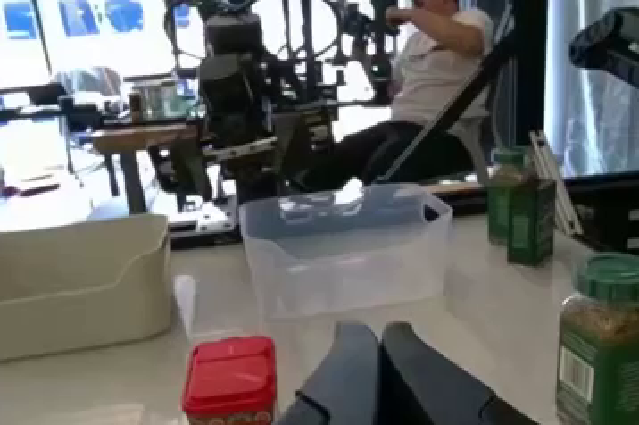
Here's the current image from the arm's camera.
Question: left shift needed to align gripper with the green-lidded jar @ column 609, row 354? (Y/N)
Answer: N

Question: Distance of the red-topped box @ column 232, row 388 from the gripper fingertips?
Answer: 21.8 cm

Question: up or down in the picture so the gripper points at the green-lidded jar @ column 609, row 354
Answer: down

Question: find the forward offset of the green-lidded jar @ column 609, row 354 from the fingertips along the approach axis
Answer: 18.5 cm

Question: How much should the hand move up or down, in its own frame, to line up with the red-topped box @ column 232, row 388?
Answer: down 12.1 cm

